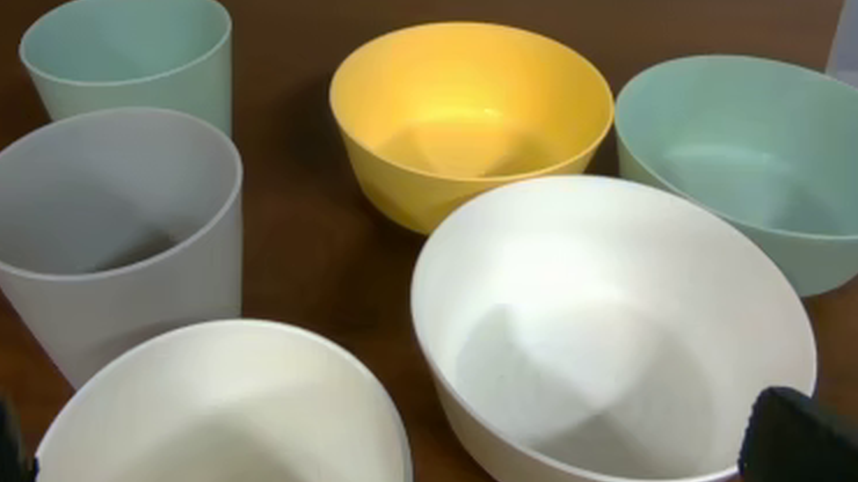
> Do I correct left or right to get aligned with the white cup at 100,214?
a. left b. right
a
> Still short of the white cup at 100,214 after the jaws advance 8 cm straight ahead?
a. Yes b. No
a
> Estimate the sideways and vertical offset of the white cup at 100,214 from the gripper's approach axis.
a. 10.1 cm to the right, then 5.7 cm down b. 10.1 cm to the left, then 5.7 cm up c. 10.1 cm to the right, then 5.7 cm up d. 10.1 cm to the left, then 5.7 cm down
d
